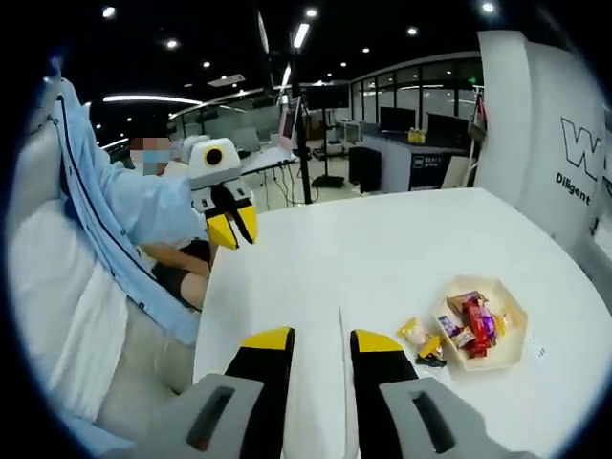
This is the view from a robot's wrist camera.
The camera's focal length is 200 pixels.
Report the depth value at the spot at pixel 470,247.
1) 88.2 centimeters
2) 10.3 centimeters
3) 21.1 centimeters
4) 43.1 centimeters
4
Give me the range from the camera to the spot at pixel 288,348.
1) 12.6 centimeters
2) 8.2 centimeters
2
Say how much deeper the spot at pixel 337,118 sits than the spot at pixel 318,363.
1) 416.5 centimeters
2) 206.2 centimeters
3) 841.2 centimeters
4) 1699.1 centimeters
1
Could you check which is nearer to the camera, the spot at pixel 431,311 or the spot at pixel 188,105?
1) the spot at pixel 188,105
2) the spot at pixel 431,311
2
Is the gap between the camera and the spot at pixel 315,329 smaller than 20 centimeters?
1) No
2) Yes
1
Straight-line distance, the spot at pixel 431,311 to the spot at pixel 470,247?
1) 26.6 centimeters
2) 42.1 centimeters
1
If you measured straight from the spot at pixel 315,329 to the spot at pixel 288,348 with a ruler, what would you get?
1) 15.0 centimeters
2) 24.4 centimeters
2
